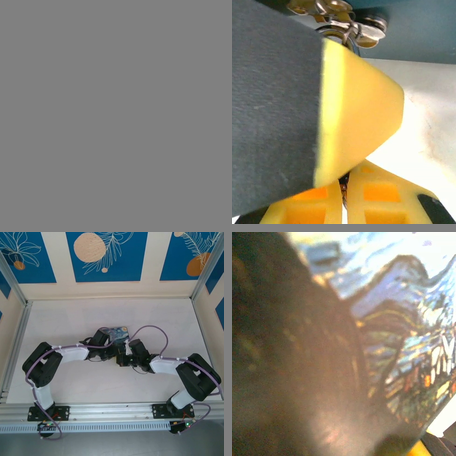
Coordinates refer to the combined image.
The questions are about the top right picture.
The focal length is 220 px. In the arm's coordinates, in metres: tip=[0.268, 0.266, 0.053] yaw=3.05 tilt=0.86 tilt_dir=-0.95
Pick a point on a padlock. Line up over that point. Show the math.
Padlock: pixel (333, 10)
Spot straight below the gripper: (345, 169)
Gap right in the image ≈ 0.018 m (measured in the arm's xy plane; from this camera angle, the point appears left of the landing spot)
Gap up in the image ≈ 0.056 m
Image right, in the arm's axes = (cos(yaw), sin(yaw)) = (cos(3.05), sin(3.05)) = (-0.996, 0.091)
Image up, in the arm's axes = (-sin(yaw), cos(yaw)) = (-0.091, -0.996)
Move = gap right * image right + gap up * image up = 0.018 * (-0.996, 0.091) + 0.056 * (-0.091, -0.996) = (-0.023, -0.054) m
Goal = tip + move = (0.268, 0.266) + (-0.023, -0.054) = (0.245, 0.212) m
Length of the move = sqrt((-0.023)^2 + (-0.054)^2) = 0.059 m
Already lined up (within 0.02 m)? 0.059 >= 0.02, so no
